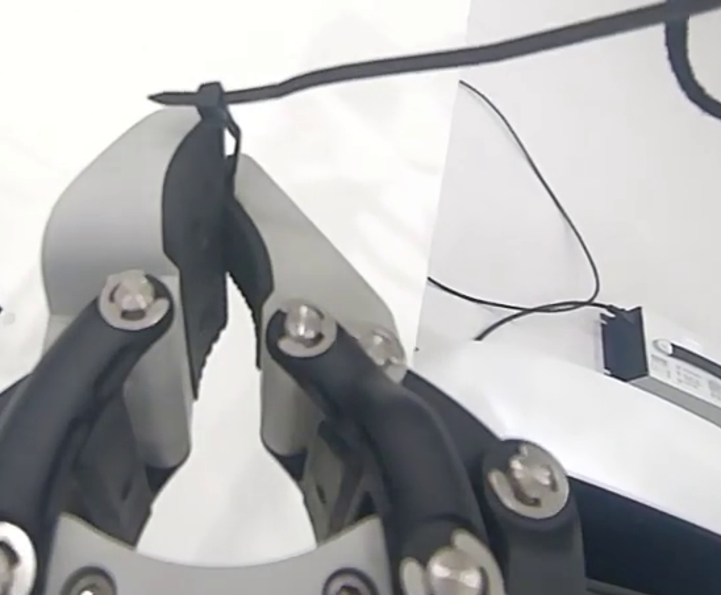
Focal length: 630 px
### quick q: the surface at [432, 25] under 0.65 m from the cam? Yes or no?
yes

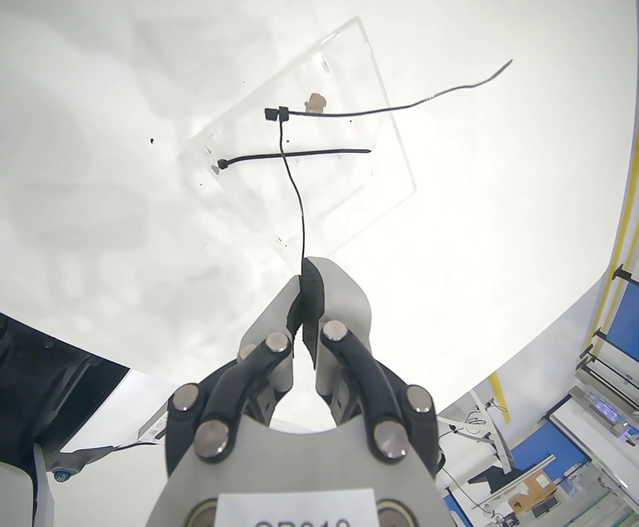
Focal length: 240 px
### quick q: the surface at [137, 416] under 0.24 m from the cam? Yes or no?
no

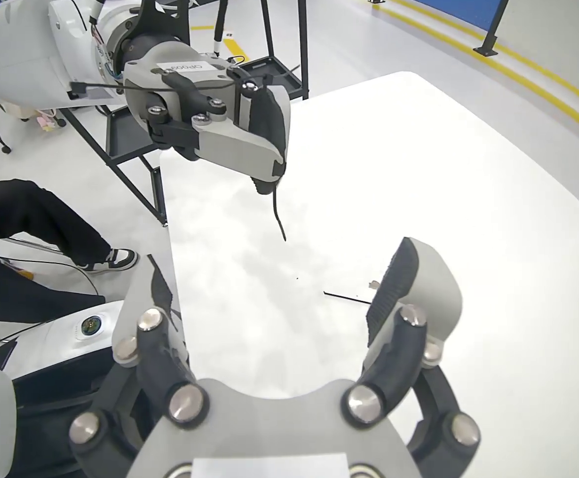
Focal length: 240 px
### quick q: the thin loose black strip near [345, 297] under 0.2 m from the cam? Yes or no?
no

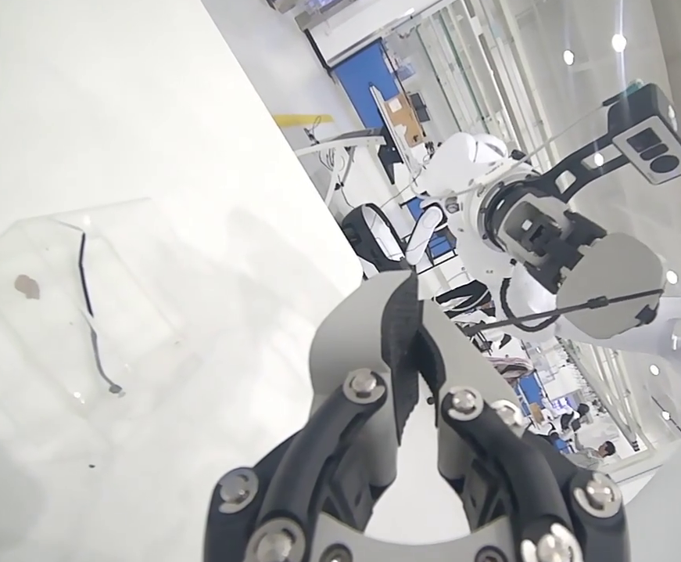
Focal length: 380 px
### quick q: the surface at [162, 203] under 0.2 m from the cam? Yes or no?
no

